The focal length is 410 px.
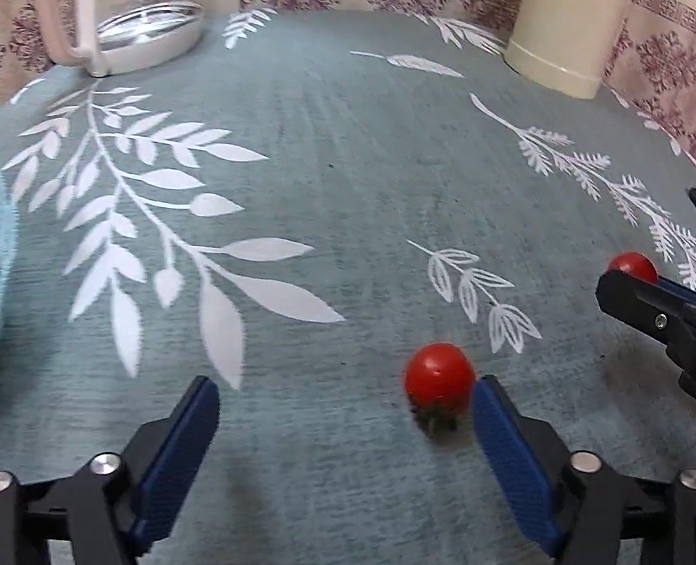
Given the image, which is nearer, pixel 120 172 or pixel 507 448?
pixel 507 448

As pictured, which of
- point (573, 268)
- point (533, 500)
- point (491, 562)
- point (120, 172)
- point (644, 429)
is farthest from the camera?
point (120, 172)

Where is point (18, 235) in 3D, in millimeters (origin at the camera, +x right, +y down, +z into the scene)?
(-196, -27, 182)

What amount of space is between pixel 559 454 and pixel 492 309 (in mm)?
108

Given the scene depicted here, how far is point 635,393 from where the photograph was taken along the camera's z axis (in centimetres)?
15.2

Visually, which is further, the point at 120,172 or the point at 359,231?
the point at 120,172

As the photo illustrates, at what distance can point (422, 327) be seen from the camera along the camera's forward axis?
17.0 centimetres

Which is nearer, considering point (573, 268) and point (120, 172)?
point (573, 268)

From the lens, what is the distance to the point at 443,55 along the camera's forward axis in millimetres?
382

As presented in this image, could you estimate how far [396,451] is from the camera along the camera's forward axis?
0.13 m

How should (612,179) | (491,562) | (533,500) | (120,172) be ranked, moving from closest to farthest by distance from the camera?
1. (533,500)
2. (491,562)
3. (120,172)
4. (612,179)

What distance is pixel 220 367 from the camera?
15.0 centimetres

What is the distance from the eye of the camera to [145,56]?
334 millimetres

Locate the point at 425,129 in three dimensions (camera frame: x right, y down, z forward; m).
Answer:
(0.055, -0.108, 0.270)

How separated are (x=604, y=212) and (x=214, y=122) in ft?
0.92

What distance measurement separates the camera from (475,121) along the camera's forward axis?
28.7 cm

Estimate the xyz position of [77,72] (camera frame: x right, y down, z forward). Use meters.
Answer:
(-0.310, -0.241, 0.342)

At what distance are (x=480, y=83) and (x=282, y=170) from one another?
0.23m

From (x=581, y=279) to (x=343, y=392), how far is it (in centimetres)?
14.2

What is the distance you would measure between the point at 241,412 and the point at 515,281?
0.14 meters

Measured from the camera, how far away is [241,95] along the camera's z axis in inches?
11.28

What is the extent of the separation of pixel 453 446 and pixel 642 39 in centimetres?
89.5

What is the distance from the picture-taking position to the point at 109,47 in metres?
0.31
